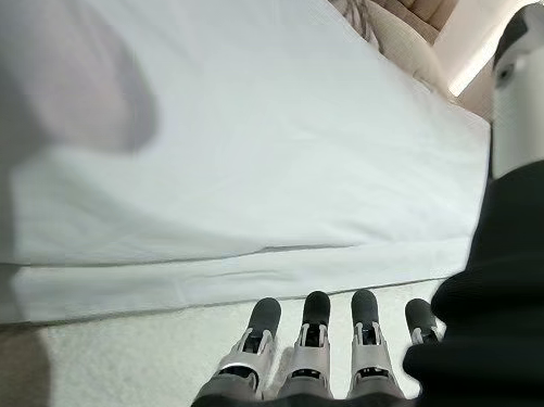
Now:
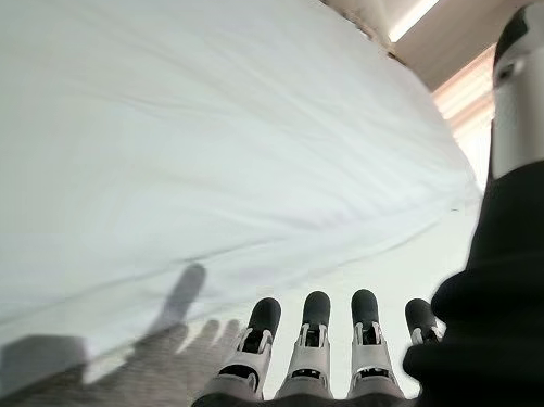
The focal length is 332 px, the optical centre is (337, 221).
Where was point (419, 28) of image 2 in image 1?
[480, 80]
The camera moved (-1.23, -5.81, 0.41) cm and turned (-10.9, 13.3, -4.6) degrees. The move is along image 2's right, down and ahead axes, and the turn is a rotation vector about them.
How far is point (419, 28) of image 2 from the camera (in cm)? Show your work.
Match in image 1: (480, 80)
Lens distortion: small
Corrected for the turn = (480, 80) rotated by (10.9, -13.3, 4.6) degrees = (418, 22)
Disparity in y = 22 - 28 = -6 px, too small to triangulate
Depth by eye: about 264.2 cm
